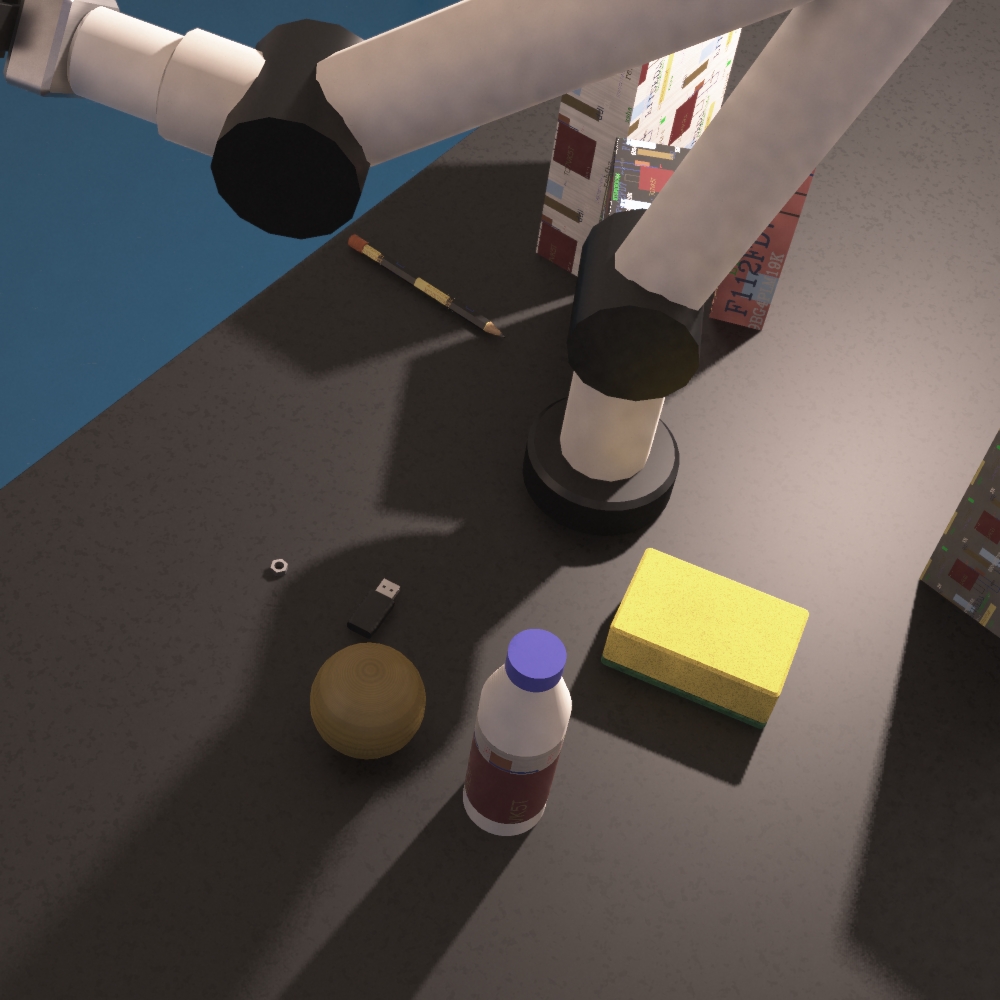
I'd like to know which is nearer the camera: the ball at (367, 701) or the pencil at (423, 285).
=> The ball
I'd like to know which is nearer the camera: pixel (369, 205) or the bottle at (518, 736).
=> The bottle at (518, 736)
I'd like to know which is nearer the camera: pixel (733, 305) or the sponge at (705, 637).
=> The sponge at (705, 637)
I'd like to know which is nearer the camera: pixel (403, 266) or pixel (254, 915).
=> Pixel (254, 915)
I'd like to know which is nearer the camera: pixel (478, 187) or pixel (389, 691).
=> Pixel (389, 691)
need distance the pencil at (423, 285) to the bottle at (518, 736)
=> Approximately 45.1cm
What distance separates pixel (179, 57) from the camera?
=> Approximately 80.9cm
